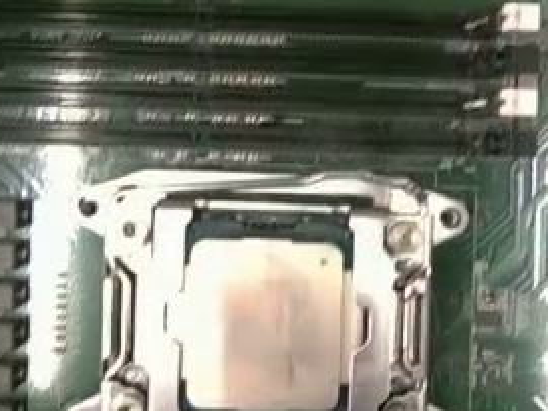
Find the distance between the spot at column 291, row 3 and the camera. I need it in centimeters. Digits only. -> 20
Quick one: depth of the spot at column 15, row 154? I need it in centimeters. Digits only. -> 21
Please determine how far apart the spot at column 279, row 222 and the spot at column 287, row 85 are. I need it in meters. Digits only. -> 0.04
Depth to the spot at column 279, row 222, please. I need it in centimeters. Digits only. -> 20
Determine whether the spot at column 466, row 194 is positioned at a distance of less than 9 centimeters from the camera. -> No.
